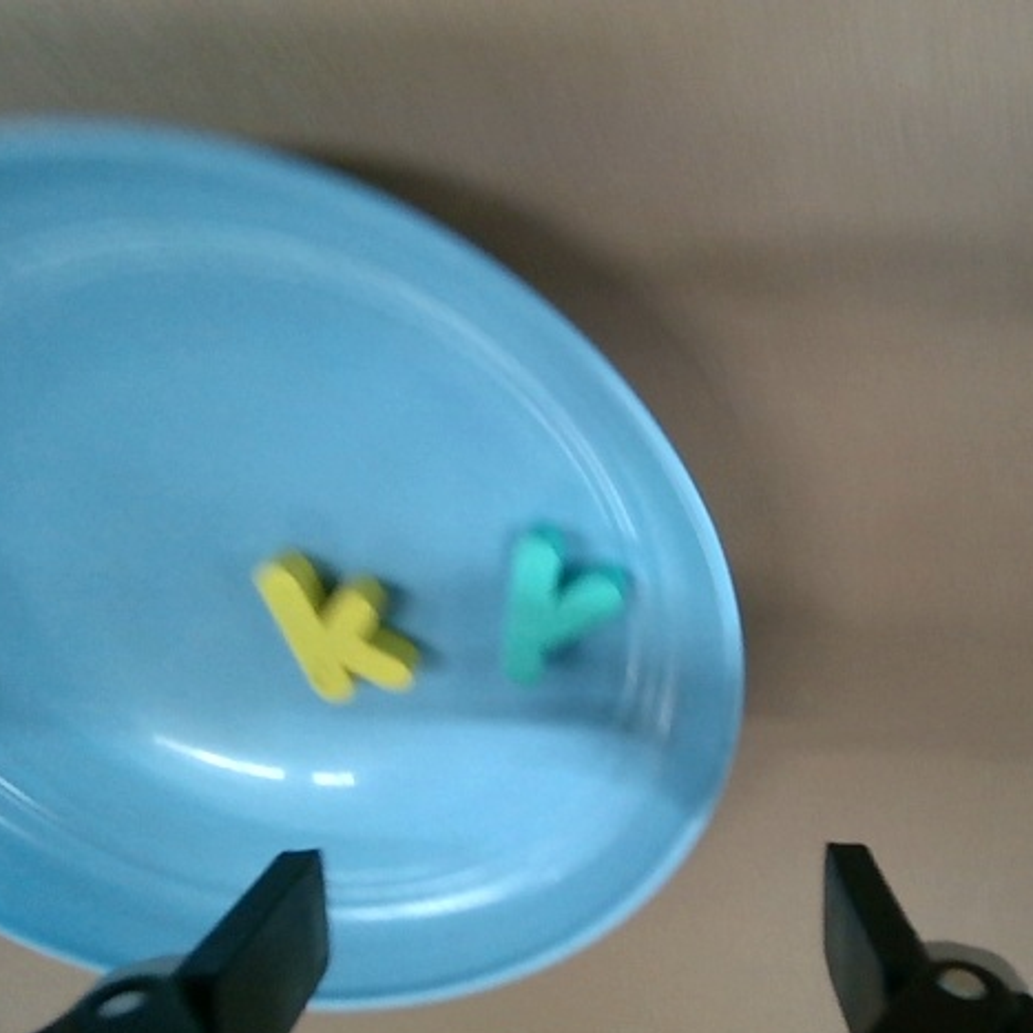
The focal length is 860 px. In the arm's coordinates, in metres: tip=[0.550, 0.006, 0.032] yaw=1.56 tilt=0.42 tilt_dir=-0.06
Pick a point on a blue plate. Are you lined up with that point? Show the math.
Blue plate: pixel (206, 359)
Spot straight below the gripper: (588, 756)
Gap right in the image ≈ -0.064 m
Gap up in the image ≈ 0.090 m
Image right, in the arm's axes = (cos(yaw), sin(yaw)) = (cos(1.56), sin(1.56)) = (0.011, 1.000)
Image up, in the arm's axes = (-sin(yaw), cos(yaw)) = (-1.000, 0.011)
Move = gap right * image right + gap up * image up = -0.064 * (0.011, 1.000) + 0.090 * (-1.000, 0.011) = (-0.091, -0.063) m
Target = tip + move = (0.550, 0.006) + (-0.091, -0.063) = (0.459, -0.057) m
Distance to move = sqrt((-0.091)^2 + (-0.063)^2) = 0.111 m
Lined up (within 0.02 m)? 0.111 >= 0.02, so no
